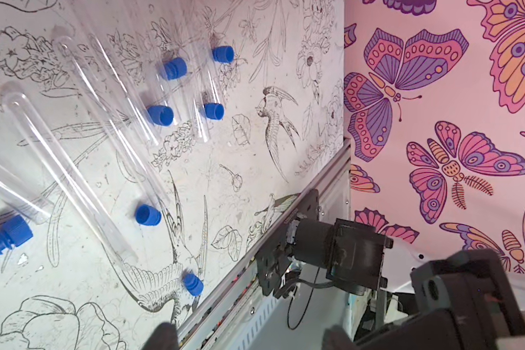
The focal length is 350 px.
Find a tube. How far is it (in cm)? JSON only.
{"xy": [16, 104], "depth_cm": 20.6}
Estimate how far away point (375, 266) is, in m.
0.461
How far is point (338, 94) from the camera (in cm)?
69.5
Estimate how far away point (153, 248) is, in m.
0.317
